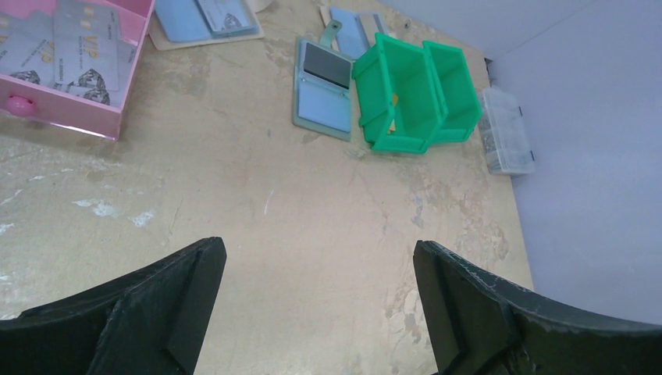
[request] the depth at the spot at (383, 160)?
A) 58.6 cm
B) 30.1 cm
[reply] A) 58.6 cm
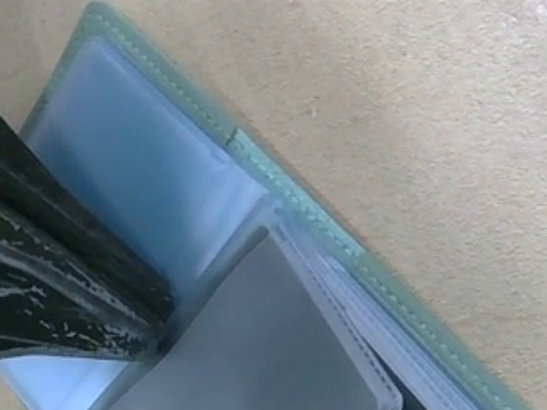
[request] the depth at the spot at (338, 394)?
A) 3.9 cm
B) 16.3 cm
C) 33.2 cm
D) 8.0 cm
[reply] B) 16.3 cm
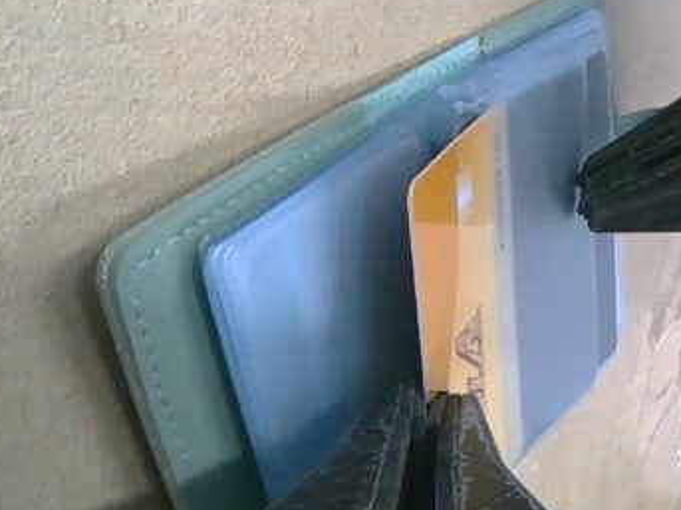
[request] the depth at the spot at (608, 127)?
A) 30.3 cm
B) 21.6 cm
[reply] B) 21.6 cm
